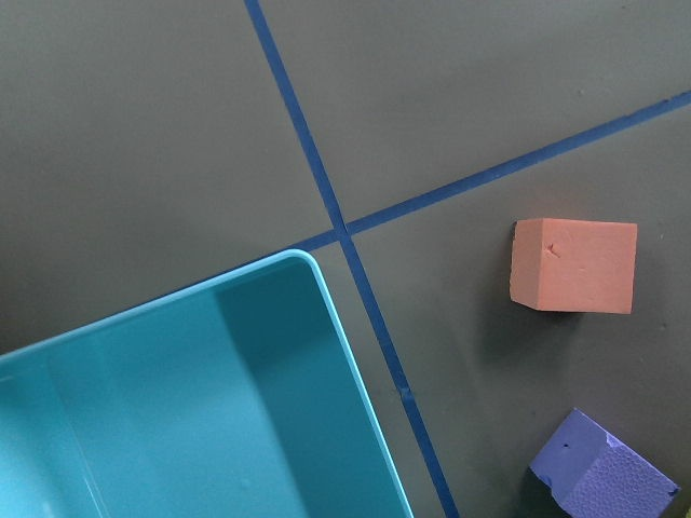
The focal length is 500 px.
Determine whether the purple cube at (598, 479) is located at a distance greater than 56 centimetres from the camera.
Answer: no
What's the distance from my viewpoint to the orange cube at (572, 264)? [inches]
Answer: 13 inches
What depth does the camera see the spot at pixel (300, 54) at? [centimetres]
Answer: 38 centimetres
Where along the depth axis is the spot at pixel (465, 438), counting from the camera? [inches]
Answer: 16 inches
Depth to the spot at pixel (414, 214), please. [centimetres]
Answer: 38 centimetres
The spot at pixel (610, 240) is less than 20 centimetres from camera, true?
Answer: no
